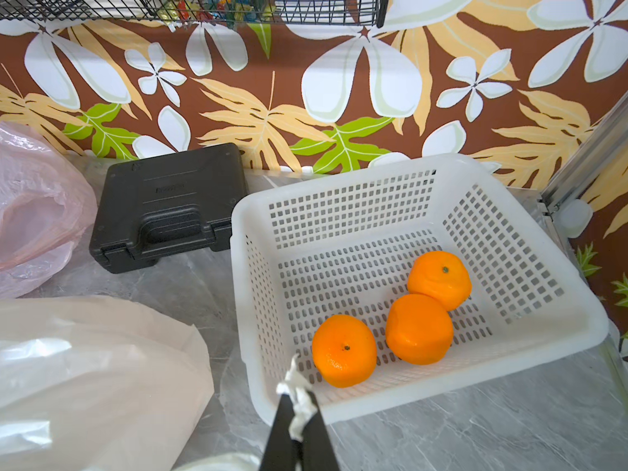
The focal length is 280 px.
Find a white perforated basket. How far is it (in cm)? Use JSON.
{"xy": [329, 239], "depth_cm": 44.0}
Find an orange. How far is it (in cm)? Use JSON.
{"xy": [343, 342], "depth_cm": 30.8}
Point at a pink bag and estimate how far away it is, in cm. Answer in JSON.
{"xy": [22, 221], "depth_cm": 31.6}
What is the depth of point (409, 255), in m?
0.427
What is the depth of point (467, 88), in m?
0.411
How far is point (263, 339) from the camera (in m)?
0.287
